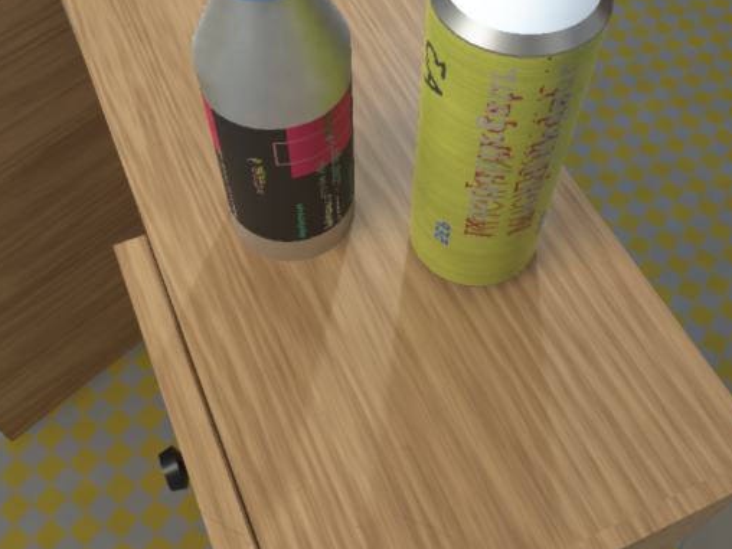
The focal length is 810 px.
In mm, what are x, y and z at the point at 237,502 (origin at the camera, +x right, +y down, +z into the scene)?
(-45, 80, 287)

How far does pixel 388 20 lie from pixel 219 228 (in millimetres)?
148

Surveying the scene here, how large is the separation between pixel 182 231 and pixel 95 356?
0.41m

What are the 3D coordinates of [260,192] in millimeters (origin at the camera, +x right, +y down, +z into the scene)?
(-39, -30, 298)

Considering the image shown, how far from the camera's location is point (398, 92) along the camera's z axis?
0.39m

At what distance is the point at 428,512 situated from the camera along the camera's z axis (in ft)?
0.94

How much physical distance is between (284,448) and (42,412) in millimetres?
483

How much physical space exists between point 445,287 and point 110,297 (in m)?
0.42

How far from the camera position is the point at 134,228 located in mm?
634

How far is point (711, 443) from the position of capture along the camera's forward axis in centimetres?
29.7

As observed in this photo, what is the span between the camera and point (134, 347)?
2.455 feet

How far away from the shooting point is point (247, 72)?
0.819 ft

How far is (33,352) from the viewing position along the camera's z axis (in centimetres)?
64.1

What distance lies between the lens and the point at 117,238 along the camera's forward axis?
0.63 meters

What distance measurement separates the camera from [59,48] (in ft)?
1.55

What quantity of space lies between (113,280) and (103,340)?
0.07 metres

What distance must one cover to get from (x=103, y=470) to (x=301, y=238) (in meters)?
0.45

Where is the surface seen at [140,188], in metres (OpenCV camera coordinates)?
(-0.100, -0.038, 0.357)
